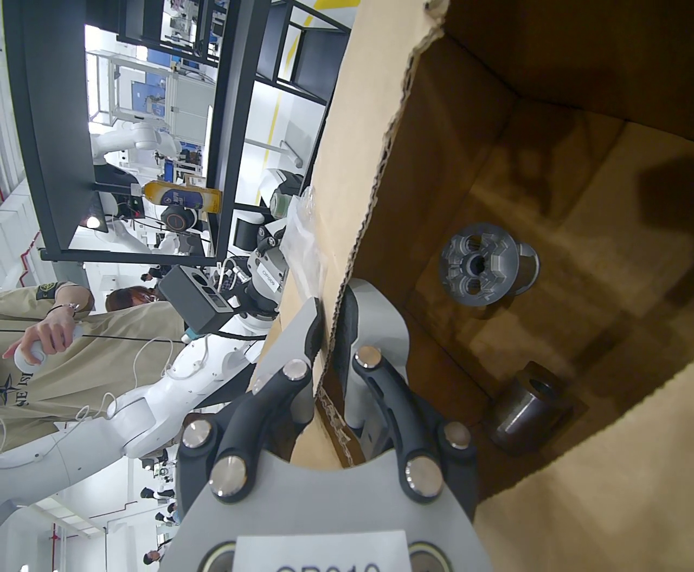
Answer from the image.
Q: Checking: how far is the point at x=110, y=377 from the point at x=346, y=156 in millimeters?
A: 793mm
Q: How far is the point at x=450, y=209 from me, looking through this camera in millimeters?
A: 244mm
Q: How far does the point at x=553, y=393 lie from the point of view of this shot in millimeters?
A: 173mm
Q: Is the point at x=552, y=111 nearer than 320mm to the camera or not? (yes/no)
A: Yes
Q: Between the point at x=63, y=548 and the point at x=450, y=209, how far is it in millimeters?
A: 6283mm
